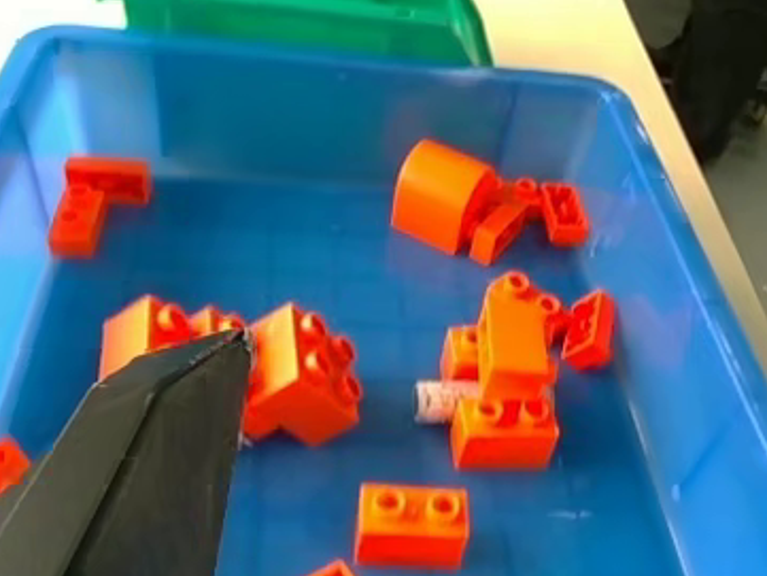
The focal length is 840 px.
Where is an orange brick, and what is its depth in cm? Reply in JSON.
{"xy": [411, 526], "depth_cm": 23.4}
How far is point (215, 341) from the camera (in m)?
0.093
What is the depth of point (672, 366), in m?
0.273
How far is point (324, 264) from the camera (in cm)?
33.1
